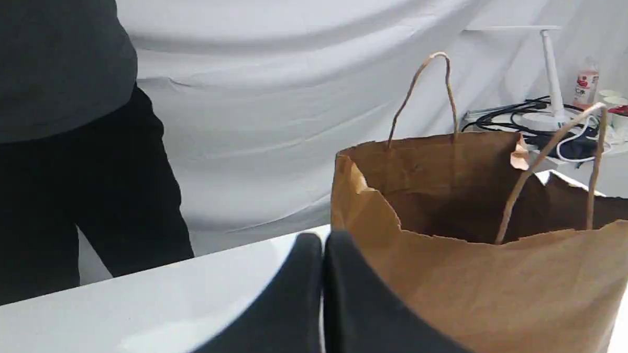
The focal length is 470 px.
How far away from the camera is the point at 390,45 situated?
4.364ft

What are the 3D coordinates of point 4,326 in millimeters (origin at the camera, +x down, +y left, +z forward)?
(193, 399, 624)

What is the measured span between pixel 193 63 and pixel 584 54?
129.5 cm

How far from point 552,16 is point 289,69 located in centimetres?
90.0

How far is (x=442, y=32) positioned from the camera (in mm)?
1419

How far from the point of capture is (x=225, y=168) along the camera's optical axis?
131.5 cm

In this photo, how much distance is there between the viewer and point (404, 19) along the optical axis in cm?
132.2

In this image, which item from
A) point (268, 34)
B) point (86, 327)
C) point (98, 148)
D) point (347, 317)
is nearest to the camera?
point (347, 317)

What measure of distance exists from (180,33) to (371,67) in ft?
1.81

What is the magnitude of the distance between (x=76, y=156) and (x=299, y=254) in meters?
0.75

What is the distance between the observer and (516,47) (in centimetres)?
152.2

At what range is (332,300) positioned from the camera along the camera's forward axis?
3.64 inches

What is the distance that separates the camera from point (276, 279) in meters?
0.09

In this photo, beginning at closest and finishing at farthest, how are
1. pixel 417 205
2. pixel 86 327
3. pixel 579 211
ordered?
pixel 579 211, pixel 417 205, pixel 86 327

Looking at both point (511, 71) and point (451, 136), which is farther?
point (511, 71)

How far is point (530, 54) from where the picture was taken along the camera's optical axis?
154.1 centimetres

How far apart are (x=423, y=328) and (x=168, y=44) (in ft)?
3.56

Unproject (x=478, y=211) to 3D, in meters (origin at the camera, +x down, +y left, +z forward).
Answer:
(0.035, -0.170, 0.491)

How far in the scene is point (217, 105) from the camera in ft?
3.88

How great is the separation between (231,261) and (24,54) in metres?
0.40

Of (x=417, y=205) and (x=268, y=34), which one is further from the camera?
(x=268, y=34)

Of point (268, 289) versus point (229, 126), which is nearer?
point (268, 289)

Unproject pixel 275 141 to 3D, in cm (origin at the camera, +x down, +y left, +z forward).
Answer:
(-9.9, 10.9, 134.5)
